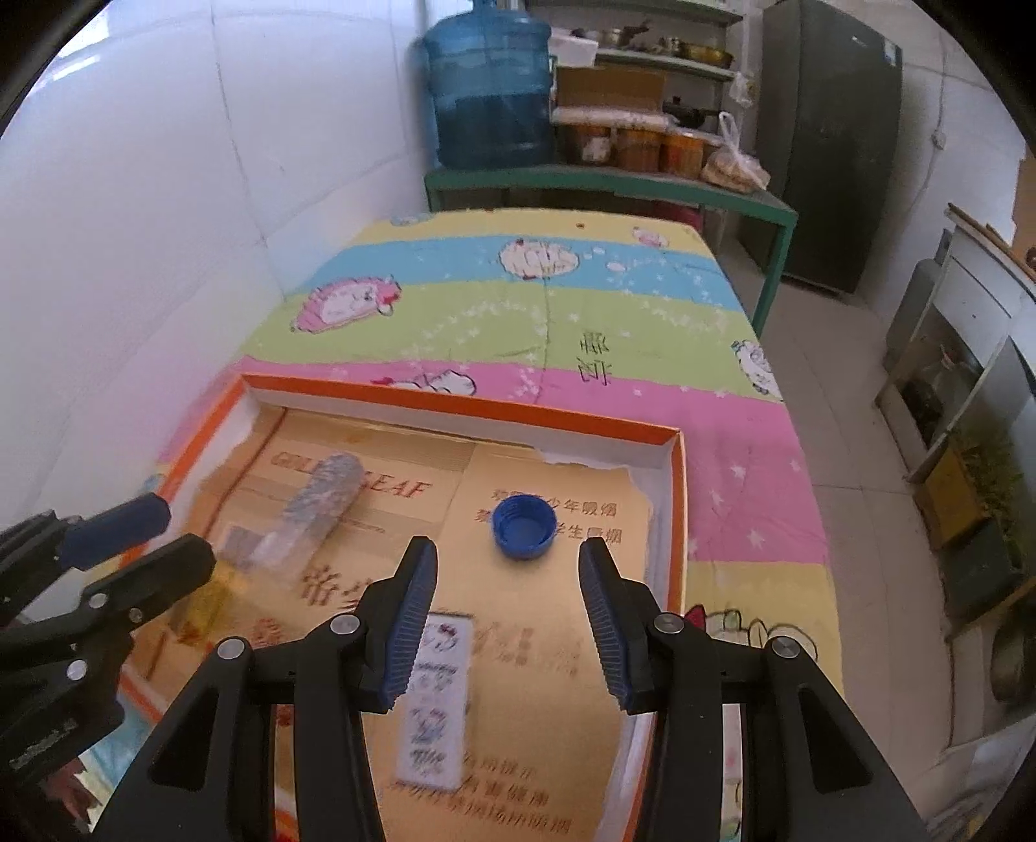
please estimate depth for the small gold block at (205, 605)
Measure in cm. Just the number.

16.4

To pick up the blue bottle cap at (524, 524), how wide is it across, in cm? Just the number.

3.1

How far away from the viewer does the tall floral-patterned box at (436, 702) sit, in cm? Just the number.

13.3

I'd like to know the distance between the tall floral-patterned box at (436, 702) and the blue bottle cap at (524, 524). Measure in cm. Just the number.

9.3

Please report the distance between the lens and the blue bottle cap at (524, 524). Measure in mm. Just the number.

190

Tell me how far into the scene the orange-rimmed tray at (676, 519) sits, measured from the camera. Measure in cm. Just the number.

16.8

